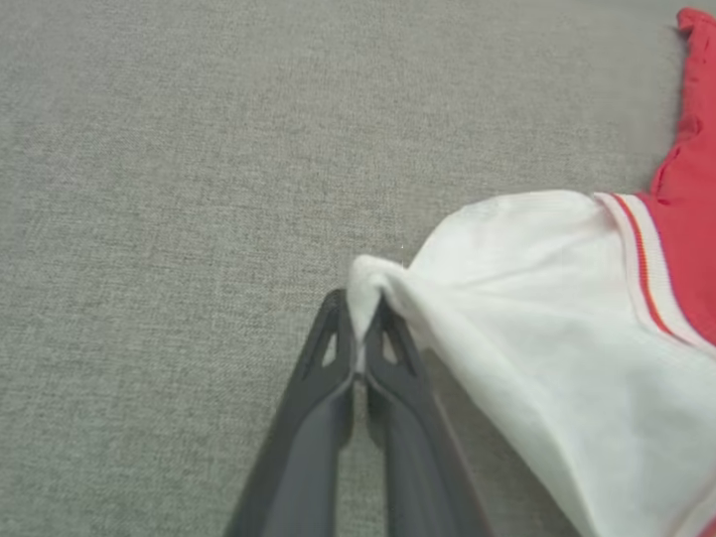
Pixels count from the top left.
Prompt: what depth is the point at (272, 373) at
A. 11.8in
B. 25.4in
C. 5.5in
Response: C

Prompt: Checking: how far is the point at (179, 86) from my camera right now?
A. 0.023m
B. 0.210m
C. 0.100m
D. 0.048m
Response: B

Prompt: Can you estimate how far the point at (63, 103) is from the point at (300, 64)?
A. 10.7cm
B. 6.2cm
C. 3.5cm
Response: A

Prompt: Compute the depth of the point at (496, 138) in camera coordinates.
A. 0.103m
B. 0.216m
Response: B

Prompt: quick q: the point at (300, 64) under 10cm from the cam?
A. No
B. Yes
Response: A

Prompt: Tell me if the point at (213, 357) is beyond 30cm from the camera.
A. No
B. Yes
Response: A

